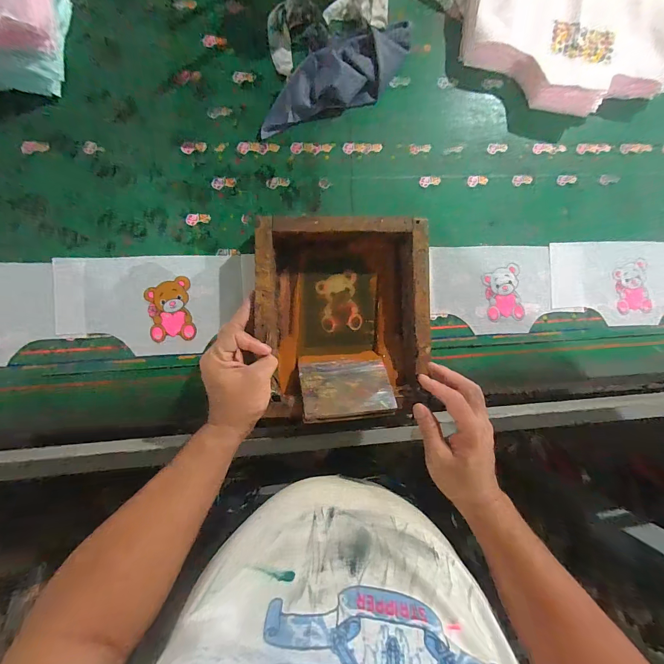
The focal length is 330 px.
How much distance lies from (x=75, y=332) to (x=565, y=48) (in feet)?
2.73

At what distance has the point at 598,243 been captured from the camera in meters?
0.53

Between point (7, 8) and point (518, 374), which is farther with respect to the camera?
point (518, 374)

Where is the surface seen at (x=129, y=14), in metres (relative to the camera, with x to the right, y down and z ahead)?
(-0.291, -0.457, 0.472)

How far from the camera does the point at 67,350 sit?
44.7 centimetres

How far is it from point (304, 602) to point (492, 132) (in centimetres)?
66.4

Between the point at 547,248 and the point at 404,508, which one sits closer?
the point at 404,508

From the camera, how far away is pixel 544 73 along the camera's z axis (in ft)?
1.62

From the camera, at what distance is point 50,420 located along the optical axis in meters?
0.45

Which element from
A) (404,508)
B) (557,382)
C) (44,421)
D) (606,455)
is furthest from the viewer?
(606,455)

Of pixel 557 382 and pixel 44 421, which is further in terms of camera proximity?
pixel 557 382

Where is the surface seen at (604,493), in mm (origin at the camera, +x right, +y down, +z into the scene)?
(1236, 732, 1491)

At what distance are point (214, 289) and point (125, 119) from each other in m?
0.27

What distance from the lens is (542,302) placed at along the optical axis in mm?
524

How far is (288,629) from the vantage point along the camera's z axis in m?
0.24

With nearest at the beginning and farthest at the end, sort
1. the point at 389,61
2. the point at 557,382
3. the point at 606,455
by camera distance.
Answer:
the point at 389,61 → the point at 557,382 → the point at 606,455

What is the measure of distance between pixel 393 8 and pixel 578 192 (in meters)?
0.41

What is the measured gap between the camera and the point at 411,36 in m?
0.50

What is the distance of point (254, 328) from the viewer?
0.42 metres

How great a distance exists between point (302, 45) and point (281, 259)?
0.33 meters

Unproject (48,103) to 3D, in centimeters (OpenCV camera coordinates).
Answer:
(-39.3, -31.6, 45.5)

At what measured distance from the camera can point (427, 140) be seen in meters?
0.51

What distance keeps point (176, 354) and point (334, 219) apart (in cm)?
29.1
